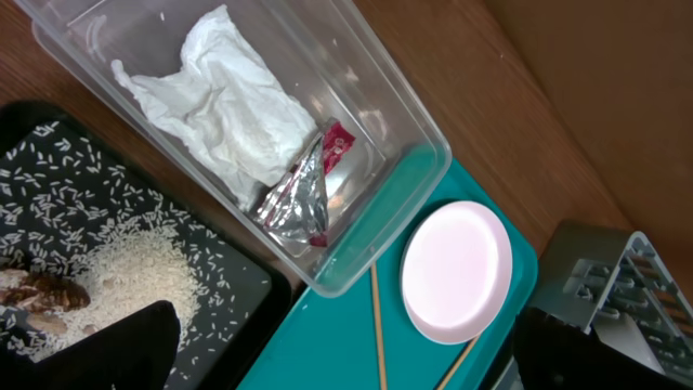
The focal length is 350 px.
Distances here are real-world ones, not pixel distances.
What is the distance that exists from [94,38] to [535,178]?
576 millimetres

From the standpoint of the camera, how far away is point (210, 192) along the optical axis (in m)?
0.325

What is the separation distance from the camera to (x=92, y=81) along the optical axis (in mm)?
296

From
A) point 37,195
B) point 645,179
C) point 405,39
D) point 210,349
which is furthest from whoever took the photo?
point 645,179

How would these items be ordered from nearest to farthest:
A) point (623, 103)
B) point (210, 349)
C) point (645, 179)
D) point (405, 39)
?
point (210, 349) → point (405, 39) → point (623, 103) → point (645, 179)

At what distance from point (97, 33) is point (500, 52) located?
0.485 m

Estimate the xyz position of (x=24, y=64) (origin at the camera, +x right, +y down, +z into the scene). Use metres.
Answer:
(-0.258, -0.105, 0.279)

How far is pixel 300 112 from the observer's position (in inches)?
13.61

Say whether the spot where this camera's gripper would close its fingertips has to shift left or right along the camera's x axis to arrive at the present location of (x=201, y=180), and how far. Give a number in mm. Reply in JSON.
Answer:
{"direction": "left", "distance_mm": 133}

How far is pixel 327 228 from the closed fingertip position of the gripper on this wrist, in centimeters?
26.0

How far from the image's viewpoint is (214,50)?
0.316 metres

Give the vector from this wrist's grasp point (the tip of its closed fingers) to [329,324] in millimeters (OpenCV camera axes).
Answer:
(-19, 112, 304)

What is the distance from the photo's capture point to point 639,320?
0.622 m

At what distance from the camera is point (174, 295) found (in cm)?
32.8

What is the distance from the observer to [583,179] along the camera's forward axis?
0.599 m

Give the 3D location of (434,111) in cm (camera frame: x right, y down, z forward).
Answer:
(11.3, -11.0, 45.6)

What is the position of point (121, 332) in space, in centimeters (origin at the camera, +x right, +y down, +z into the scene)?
(-4.7, 2.8, 7.3)

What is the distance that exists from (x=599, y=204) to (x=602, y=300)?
0.762 ft

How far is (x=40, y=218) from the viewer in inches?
11.16

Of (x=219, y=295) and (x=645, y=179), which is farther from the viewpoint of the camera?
(x=645, y=179)

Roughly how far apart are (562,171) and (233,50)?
0.531 meters

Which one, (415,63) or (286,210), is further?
(415,63)

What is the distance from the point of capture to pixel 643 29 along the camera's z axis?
0.395m

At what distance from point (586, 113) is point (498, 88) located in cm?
15.1

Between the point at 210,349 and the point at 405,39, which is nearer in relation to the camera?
the point at 210,349

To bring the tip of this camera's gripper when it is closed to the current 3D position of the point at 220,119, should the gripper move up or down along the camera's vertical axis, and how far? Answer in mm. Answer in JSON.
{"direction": "up", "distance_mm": 101}

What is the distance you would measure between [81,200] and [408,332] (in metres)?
0.378
